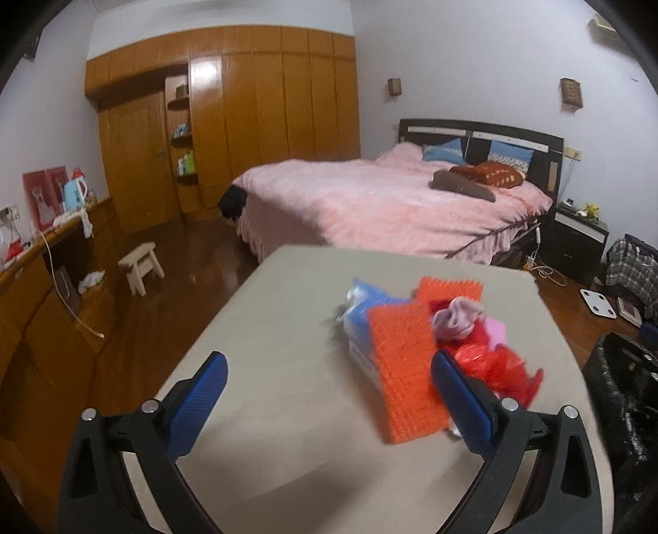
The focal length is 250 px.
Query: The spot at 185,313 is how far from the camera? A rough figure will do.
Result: 124 cm.
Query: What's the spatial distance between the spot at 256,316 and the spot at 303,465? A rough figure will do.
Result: 24 cm.
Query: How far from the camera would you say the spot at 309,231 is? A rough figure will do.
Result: 78 cm.
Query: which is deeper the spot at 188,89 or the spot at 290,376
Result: The spot at 188,89.
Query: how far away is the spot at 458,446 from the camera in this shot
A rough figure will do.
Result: 18 cm.
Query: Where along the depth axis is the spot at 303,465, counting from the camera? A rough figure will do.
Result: 18 cm.
